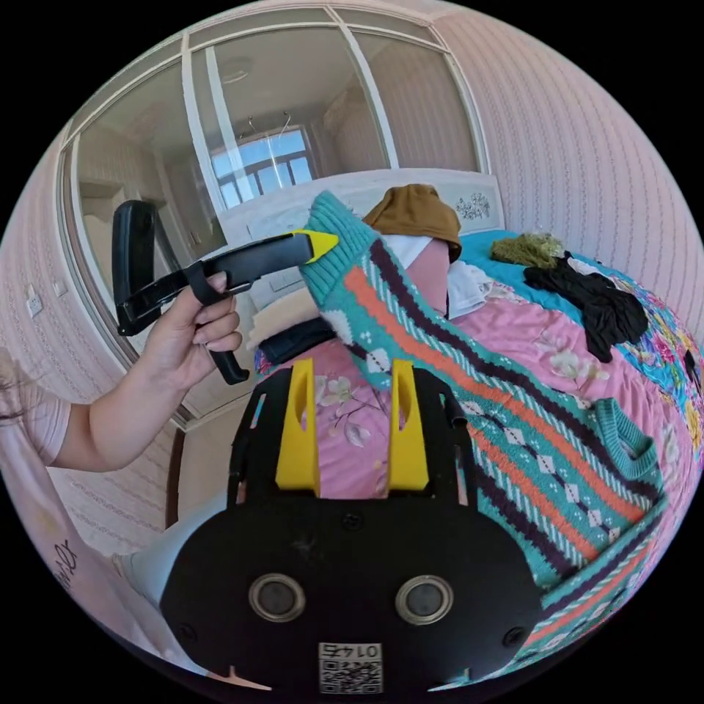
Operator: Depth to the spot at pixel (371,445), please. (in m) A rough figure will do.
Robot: 0.33 metres
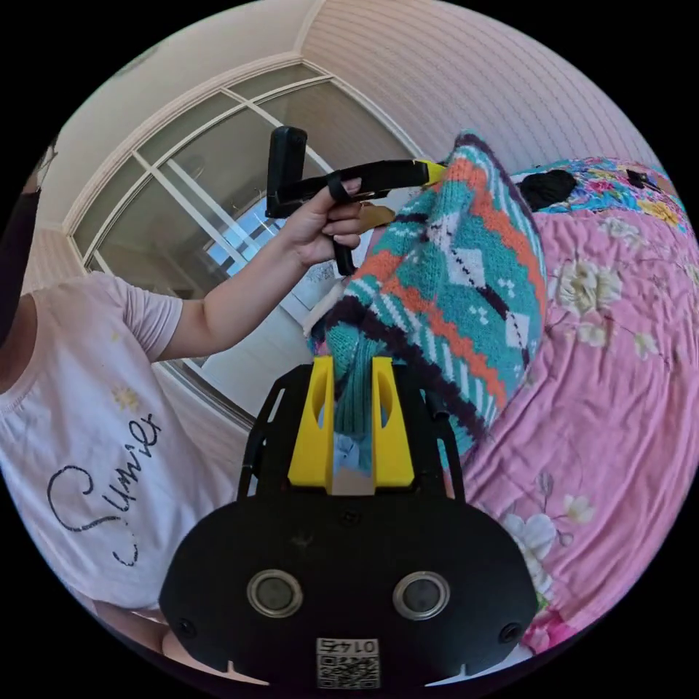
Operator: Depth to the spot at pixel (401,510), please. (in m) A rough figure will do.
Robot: 0.04 metres
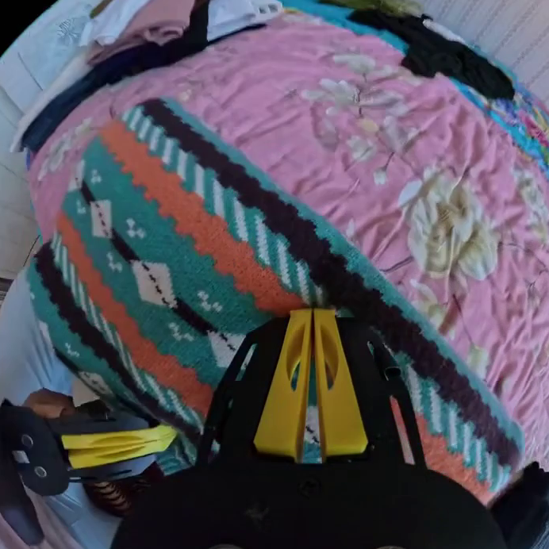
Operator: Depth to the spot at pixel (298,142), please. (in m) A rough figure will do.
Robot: 0.24 metres
